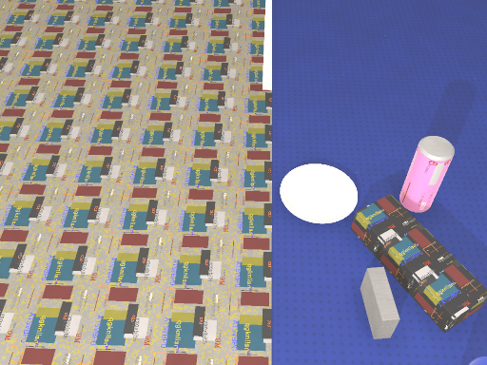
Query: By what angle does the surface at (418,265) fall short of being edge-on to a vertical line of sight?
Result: Roughly 90°.
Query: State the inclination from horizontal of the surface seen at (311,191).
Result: Roughly 0°.
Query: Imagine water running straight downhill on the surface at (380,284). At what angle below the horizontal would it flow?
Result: Roughly 0°.
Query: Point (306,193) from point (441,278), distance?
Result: Roughly 262 millimetres.
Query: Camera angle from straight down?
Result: Roughly 41°.
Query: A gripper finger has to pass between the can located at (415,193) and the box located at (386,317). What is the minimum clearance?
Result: Roughly 162 millimetres.
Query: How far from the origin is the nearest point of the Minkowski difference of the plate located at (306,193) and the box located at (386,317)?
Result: Roughly 118 millimetres.
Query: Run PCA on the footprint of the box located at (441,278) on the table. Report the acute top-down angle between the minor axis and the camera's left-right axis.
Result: Roughly 31°.
